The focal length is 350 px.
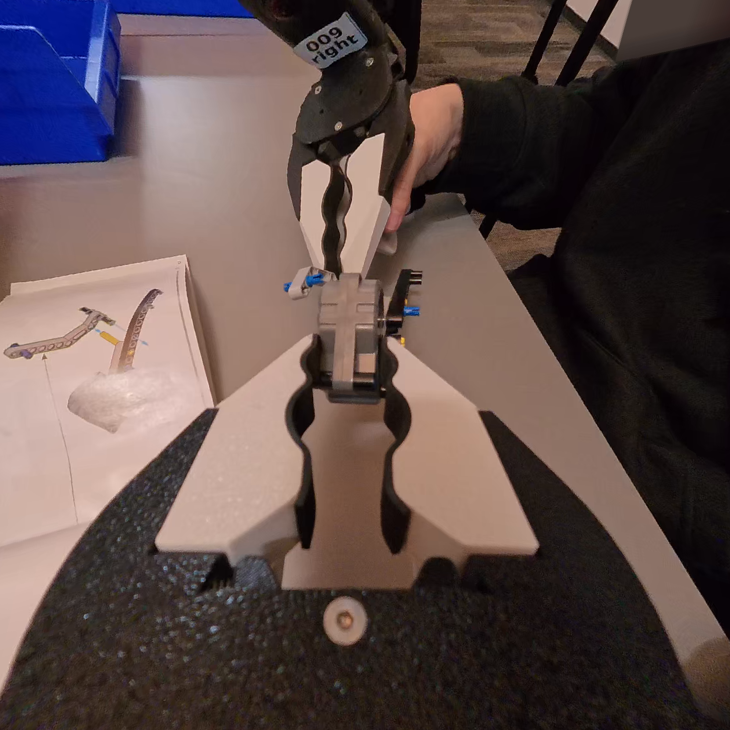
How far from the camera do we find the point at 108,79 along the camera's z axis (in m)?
0.327

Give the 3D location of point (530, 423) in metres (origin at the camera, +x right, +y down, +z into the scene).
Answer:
(0.123, 0.044, 0.270)

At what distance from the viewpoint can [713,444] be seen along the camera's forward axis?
26.8cm

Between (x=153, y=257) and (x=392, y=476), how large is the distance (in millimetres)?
304

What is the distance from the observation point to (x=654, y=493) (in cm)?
27.4

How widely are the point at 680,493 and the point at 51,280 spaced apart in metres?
0.500

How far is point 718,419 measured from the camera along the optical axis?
263mm

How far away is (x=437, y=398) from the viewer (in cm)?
10.1

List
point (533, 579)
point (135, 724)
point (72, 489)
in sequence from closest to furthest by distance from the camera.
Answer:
1. point (135, 724)
2. point (533, 579)
3. point (72, 489)

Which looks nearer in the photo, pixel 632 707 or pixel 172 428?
pixel 632 707

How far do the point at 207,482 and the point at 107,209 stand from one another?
0.347m

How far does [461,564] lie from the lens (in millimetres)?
63

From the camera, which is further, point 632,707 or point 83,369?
point 83,369

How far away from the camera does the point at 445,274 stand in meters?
0.330

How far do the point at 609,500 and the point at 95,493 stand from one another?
1.088 feet

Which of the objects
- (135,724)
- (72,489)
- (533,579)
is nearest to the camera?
(135,724)

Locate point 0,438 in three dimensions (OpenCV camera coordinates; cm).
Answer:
(-20.9, 4.2, 19.1)

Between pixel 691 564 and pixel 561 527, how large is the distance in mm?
325

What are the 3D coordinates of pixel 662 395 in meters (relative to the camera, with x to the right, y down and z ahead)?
(0.226, 0.024, 0.281)

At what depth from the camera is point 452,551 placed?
2.49 inches

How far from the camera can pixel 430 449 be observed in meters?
0.084

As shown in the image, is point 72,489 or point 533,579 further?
point 72,489

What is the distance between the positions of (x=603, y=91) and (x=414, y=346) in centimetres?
29.7
